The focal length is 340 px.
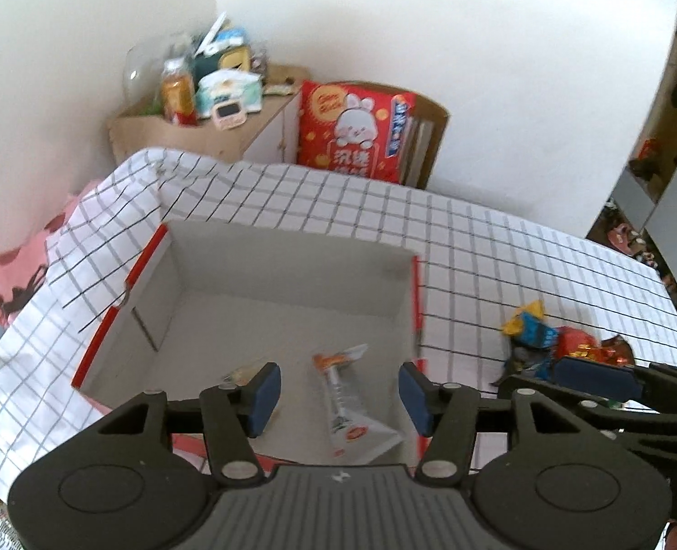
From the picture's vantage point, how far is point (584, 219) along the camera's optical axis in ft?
3.90

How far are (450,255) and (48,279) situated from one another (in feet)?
1.98

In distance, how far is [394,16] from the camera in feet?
2.71

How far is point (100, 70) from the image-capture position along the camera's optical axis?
0.49 m

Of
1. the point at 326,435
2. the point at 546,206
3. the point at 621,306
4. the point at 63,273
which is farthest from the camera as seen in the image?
the point at 546,206

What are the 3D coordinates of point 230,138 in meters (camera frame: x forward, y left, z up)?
(0.600, 0.208, 0.266)

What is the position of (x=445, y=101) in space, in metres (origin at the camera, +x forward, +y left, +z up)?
(1.006, -0.359, 0.590)

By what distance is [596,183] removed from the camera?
41.82 inches

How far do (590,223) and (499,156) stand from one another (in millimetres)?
576

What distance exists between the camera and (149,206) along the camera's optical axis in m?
0.48

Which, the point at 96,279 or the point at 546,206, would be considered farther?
the point at 546,206

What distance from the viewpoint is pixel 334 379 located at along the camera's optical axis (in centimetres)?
28.8

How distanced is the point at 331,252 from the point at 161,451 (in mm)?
299

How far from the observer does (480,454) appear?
29.6cm

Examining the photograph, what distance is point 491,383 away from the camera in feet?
1.16

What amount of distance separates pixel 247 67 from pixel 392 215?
69.8cm

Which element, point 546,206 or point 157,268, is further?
point 546,206
